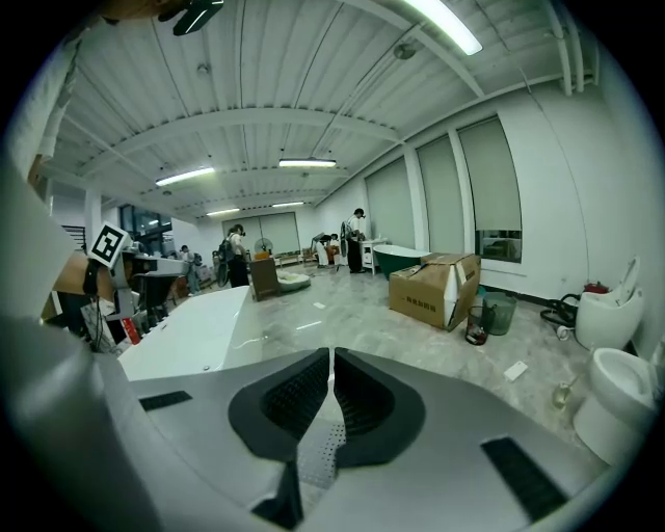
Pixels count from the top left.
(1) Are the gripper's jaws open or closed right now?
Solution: Closed, or nearly so
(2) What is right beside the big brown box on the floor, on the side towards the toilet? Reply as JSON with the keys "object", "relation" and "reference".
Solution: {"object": "greenish see-through bin", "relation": "next to", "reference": "big brown box"}
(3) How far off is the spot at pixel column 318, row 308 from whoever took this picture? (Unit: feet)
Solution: 7.4 ft
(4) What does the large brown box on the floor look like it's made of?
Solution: Cardboard
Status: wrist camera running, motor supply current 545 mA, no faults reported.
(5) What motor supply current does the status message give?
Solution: The motor supply current is given as 545 mA.
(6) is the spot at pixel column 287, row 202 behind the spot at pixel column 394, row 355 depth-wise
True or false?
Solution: true
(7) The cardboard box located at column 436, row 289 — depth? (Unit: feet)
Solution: 4.1 ft
